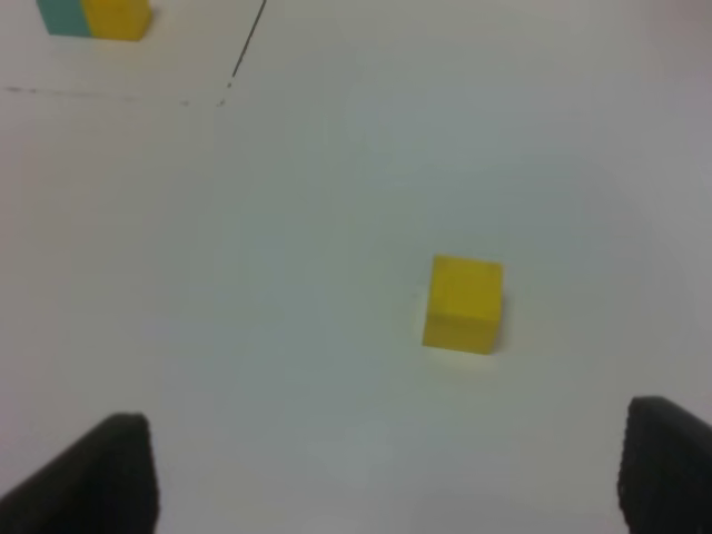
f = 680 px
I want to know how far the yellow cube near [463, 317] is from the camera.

37.7 centimeters from the camera.

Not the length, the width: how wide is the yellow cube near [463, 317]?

4.0 centimeters or so.

